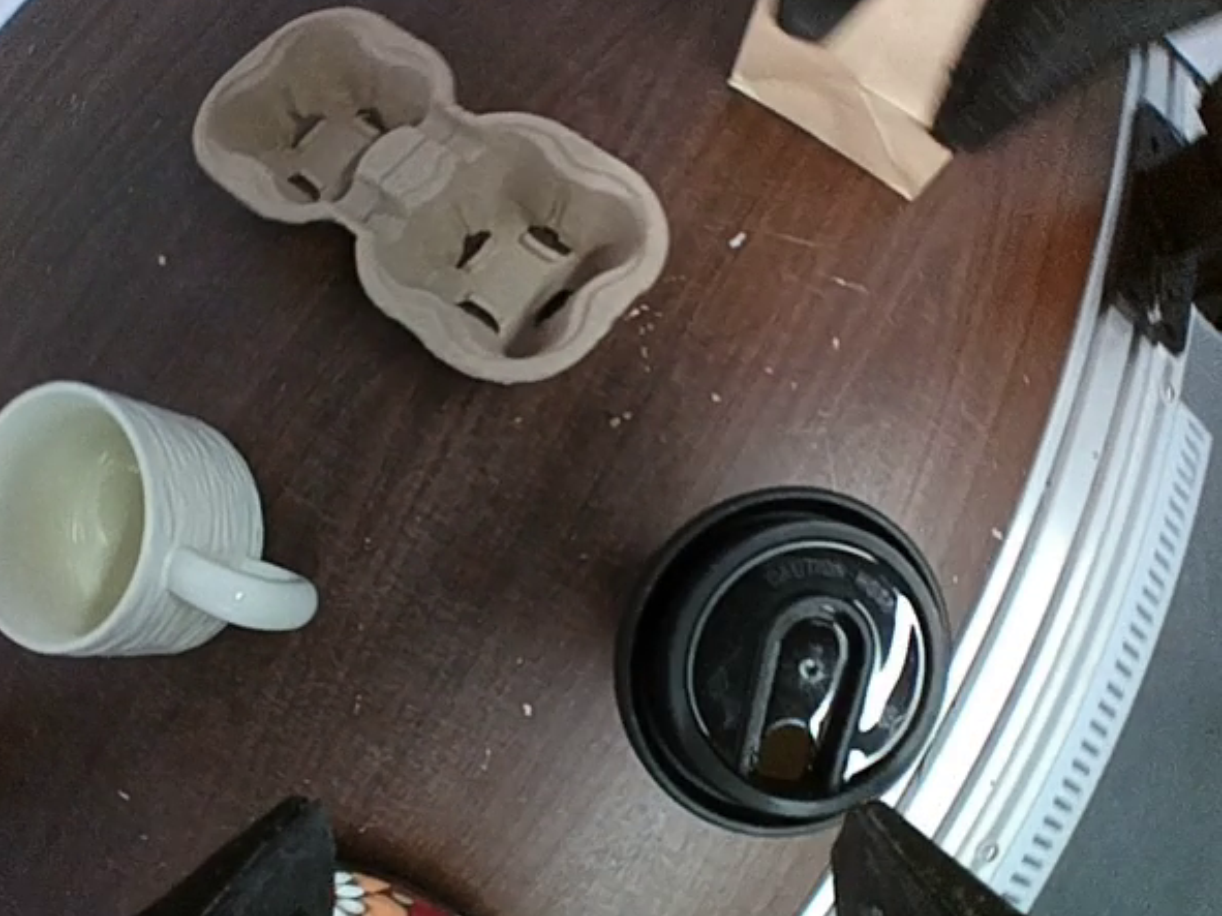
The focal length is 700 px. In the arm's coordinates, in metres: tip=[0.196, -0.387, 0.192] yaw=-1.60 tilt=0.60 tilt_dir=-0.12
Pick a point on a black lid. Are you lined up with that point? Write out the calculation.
Black lid: pixel (782, 656)
Spot straight below the gripper: (557, 694)
Offset right in the image ≈ 0.048 m
Offset up in the image ≈ 0.023 m
Image right, in the arm's axes = (cos(yaw), sin(yaw)) = (cos(-1.60), sin(-1.60)) = (-0.029, -1.000)
Image up, in the arm's axes = (-sin(yaw), cos(yaw)) = (1.000, -0.029)
Move = offset right × image right + offset up × image up = 0.048 × (-0.029, -1.000) + 0.023 × (1.000, -0.029) = (0.022, -0.049) m
New position = tip + move = (0.196, -0.387) + (0.022, -0.049) = (0.218, -0.436) m
Length of the move = √(0.022² + (-0.049)²) = 0.054 m
Lined up (within 0.02 m)? 0.054 ≥ 0.02, so no
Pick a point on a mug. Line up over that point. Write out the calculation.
Mug: pixel (112, 511)
Spot straight below the gripper: (557, 694)
Offset right in the image ≈ -0.192 m
Offset up in the image ≈ 0.066 m
Image right, in the arm's axes = (cos(yaw), sin(yaw)) = (cos(-1.60), sin(-1.60)) = (-0.029, -1.000)
Image up, in the arm's axes = (-sin(yaw), cos(yaw)) = (1.000, -0.029)
Move = offset right × image right + offset up × image up = -0.192 × (-0.029, -1.000) + 0.066 × (1.000, -0.029) = (0.072, 0.190) m
New position = tip + move = (0.196, -0.387) + (0.072, 0.190) = (0.268, -0.197) m
Length of the move = √(0.072² + 0.190²) = 0.203 m
Already lined up (within 0.02 m)? 0.203 ≥ 0.02, so no
